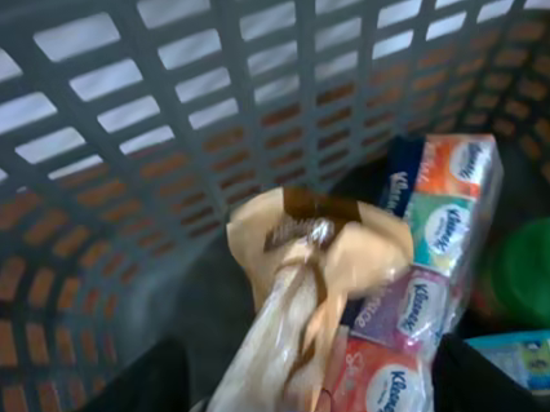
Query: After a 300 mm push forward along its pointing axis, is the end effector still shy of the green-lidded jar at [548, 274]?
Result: nope
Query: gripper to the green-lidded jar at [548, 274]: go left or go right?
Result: right
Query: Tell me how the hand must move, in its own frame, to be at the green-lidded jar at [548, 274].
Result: 133 mm right, 72 mm down, 137 mm forward
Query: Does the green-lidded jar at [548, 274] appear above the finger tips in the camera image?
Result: yep
